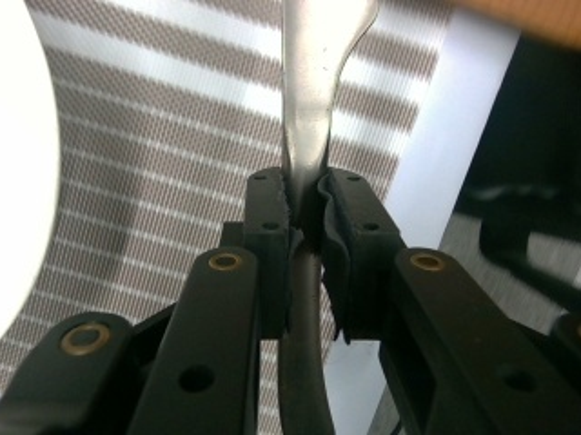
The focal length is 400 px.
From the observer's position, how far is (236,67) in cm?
15.9

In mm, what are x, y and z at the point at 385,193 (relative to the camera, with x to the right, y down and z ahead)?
(41, -11, 172)

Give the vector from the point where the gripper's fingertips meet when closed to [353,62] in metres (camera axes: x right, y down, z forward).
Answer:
(0.020, -0.065, 0.049)

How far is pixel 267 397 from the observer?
0.184 m

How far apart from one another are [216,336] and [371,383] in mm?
151

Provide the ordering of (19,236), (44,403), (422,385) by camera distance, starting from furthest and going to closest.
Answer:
1. (19,236)
2. (422,385)
3. (44,403)

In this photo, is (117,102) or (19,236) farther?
(117,102)

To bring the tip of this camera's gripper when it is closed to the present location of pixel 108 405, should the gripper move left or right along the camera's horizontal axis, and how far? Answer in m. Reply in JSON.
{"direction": "left", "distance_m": 0.030}

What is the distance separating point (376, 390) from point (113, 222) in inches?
5.61

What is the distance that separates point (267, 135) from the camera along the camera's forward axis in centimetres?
16.4

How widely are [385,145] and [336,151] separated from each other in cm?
2.1

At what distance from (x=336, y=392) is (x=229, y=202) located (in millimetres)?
102

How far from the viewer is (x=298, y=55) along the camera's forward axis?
87mm

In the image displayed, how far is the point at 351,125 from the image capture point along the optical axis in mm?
166

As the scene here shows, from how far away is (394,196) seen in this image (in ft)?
0.566

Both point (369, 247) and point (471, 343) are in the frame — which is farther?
point (369, 247)

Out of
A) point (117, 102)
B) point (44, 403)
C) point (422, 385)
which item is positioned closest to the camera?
point (44, 403)

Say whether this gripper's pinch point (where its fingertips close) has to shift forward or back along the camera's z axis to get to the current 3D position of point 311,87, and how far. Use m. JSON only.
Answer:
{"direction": "back", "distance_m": 0.023}

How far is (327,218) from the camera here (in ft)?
0.308

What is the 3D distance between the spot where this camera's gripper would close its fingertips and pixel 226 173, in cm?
6.6

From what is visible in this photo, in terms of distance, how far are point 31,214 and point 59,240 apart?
0.035 meters

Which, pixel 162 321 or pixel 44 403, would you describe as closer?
pixel 44 403

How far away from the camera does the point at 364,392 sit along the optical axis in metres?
0.187

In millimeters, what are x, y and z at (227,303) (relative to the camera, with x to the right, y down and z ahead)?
(-10, 14, 63)

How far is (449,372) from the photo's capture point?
5.3 cm

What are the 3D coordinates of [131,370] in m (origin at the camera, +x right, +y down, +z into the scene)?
(-0.024, 0.024, 0.059)

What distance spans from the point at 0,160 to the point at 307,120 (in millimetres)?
120
